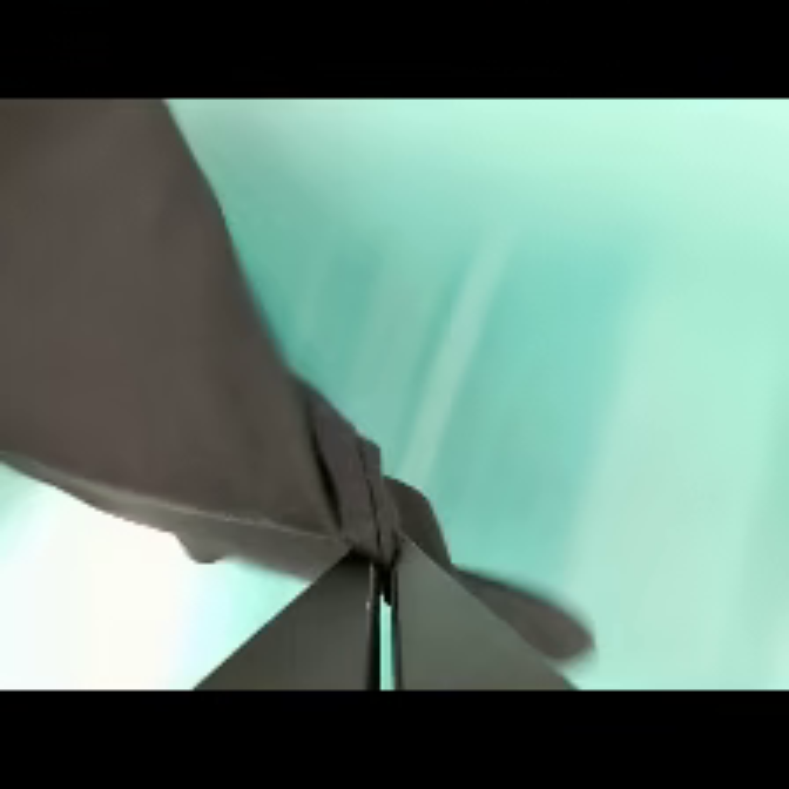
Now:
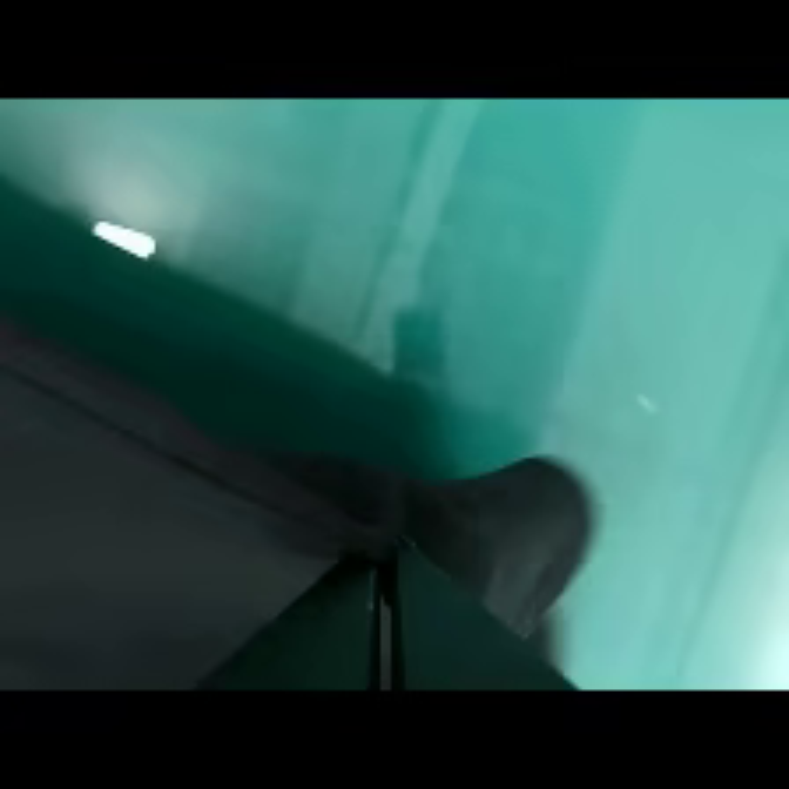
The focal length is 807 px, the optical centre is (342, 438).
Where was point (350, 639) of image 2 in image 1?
on the gripper
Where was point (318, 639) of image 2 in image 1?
on the gripper
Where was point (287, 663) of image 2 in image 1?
on the gripper
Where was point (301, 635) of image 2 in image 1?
on the gripper
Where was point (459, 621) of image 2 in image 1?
on the gripper
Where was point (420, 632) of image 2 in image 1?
on the gripper
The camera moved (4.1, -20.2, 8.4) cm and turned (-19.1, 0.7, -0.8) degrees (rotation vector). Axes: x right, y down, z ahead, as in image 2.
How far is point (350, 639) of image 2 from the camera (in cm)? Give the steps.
Same point in image 1: it moves with the camera, so can't triangulate
Depth: about 11.8 cm
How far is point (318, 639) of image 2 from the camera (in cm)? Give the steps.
Same point in image 1: it moves with the camera, so can't triangulate
Depth: about 11.6 cm
